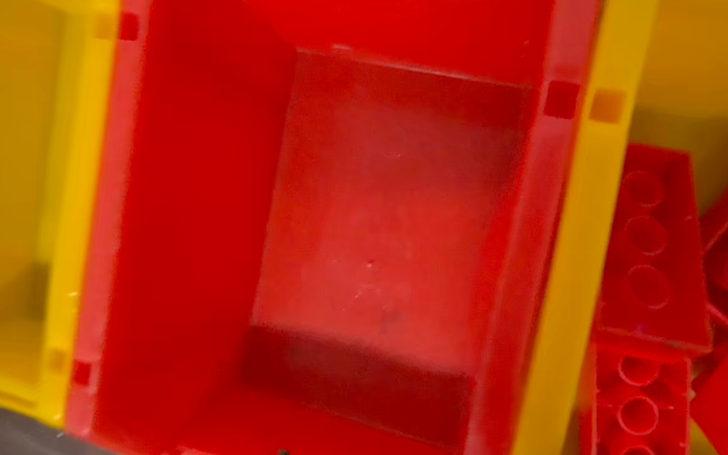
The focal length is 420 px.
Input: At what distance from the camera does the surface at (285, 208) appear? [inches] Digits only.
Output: 7.5
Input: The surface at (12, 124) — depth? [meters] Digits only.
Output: 0.207
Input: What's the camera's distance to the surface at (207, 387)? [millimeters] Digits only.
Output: 173
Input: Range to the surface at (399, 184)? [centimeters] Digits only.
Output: 17.6
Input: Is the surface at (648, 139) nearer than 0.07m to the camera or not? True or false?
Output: false
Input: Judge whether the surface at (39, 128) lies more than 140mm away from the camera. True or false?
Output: true
